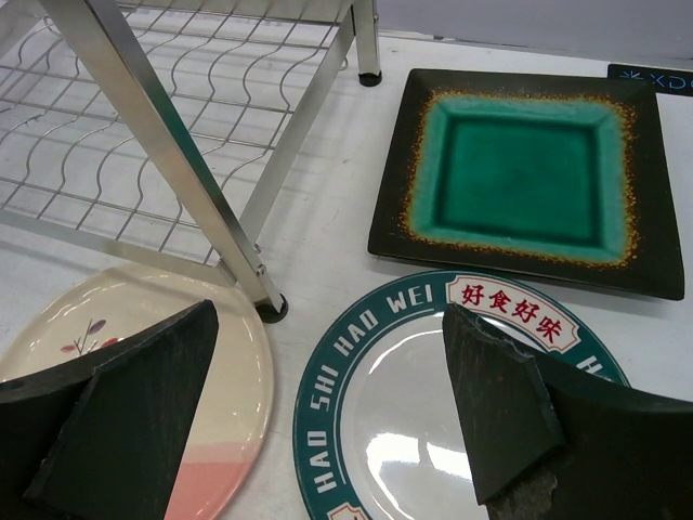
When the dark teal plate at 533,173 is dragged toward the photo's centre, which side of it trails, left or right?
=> Right
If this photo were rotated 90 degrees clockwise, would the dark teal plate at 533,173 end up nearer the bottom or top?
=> Bottom
